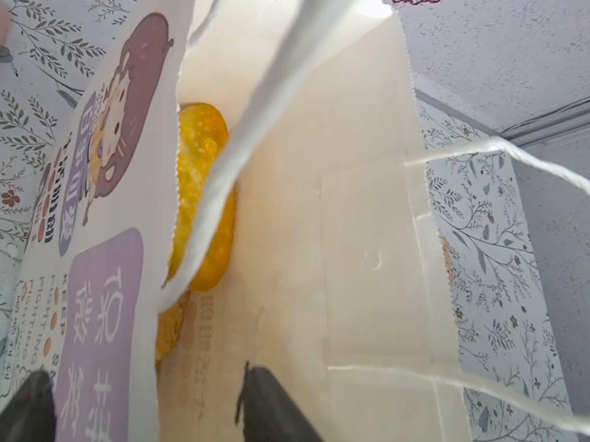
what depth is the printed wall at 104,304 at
11 cm
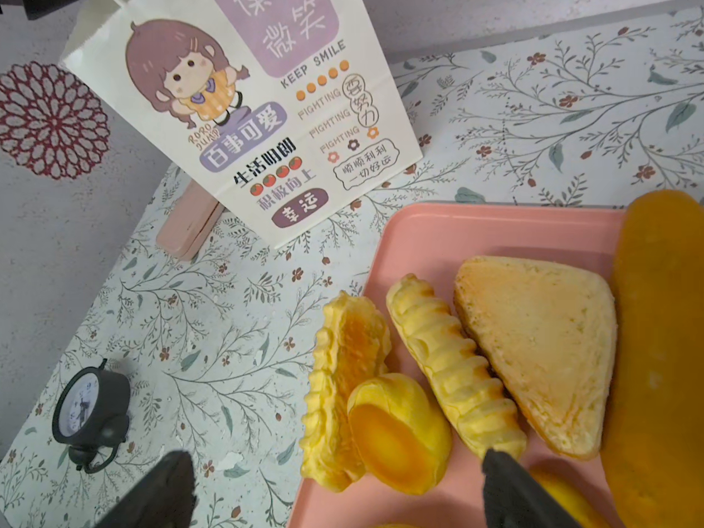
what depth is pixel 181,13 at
26 cm
